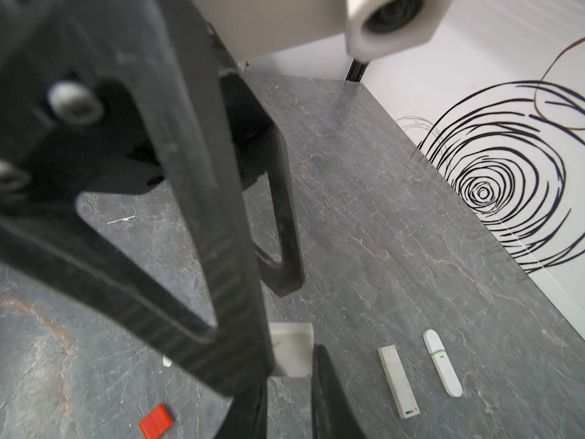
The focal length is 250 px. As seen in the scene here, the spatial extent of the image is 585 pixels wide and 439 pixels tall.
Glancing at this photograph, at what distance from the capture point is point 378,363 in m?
0.25

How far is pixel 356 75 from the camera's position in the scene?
26.85 inches

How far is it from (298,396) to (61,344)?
0.20 m

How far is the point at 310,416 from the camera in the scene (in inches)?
8.32

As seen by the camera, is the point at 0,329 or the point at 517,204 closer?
the point at 0,329

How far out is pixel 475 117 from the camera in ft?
1.55

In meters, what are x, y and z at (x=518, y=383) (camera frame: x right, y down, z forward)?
(0.257, 0.174, 0.283)

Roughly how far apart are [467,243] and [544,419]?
0.21 m

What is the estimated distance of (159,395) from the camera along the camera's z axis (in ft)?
0.63

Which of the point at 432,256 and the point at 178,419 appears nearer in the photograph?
the point at 178,419

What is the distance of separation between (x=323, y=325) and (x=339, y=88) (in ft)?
1.74

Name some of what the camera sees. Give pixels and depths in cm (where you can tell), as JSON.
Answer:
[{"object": "green band", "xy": [439, 353]}, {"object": "white cover", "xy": [293, 353], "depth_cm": 9.2}, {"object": "rectangular drive", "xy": [399, 381], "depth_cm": 24.1}]

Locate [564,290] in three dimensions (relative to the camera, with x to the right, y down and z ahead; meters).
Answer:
(0.430, 0.105, 0.395)

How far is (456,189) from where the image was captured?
514 mm

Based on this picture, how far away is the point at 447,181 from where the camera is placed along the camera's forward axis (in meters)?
0.53

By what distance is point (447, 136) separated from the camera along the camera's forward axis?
1.704 ft

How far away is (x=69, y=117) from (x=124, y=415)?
21.8cm

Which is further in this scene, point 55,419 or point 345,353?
point 345,353
